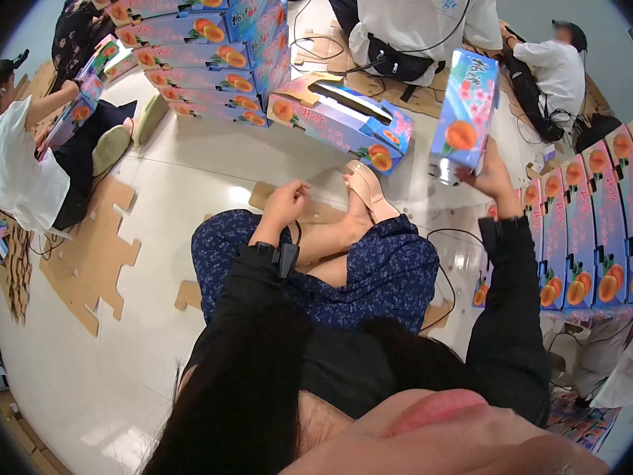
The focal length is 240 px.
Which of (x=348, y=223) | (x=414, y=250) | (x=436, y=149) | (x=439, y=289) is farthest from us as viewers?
(x=439, y=289)

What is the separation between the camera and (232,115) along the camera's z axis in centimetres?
71.9

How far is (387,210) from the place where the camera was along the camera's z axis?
0.66m

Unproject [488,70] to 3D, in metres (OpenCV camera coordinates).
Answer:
(0.317, -0.310, 0.281)

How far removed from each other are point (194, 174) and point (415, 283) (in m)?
0.74

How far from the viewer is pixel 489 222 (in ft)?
1.22

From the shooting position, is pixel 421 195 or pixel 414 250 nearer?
pixel 414 250

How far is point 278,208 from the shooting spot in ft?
1.60

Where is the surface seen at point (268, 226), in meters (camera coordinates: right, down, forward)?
(-0.096, -0.021, 0.478)

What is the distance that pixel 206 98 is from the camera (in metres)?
0.61

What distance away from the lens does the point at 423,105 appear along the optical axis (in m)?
0.79

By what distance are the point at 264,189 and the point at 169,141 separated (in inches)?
16.96

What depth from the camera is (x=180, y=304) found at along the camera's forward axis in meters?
0.63

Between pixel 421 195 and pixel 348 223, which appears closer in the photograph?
pixel 348 223

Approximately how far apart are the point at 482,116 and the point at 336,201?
47.9cm

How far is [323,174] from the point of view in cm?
72.2

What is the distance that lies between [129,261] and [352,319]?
72.7 cm

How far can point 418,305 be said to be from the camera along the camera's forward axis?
1.703ft

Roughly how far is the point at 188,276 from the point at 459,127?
0.77m

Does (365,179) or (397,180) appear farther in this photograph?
(397,180)

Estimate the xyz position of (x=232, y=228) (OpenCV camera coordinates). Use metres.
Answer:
(-0.172, -0.018, 0.477)

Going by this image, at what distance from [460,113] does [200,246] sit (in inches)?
21.91

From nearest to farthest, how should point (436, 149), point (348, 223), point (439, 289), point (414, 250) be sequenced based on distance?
point (436, 149)
point (414, 250)
point (348, 223)
point (439, 289)
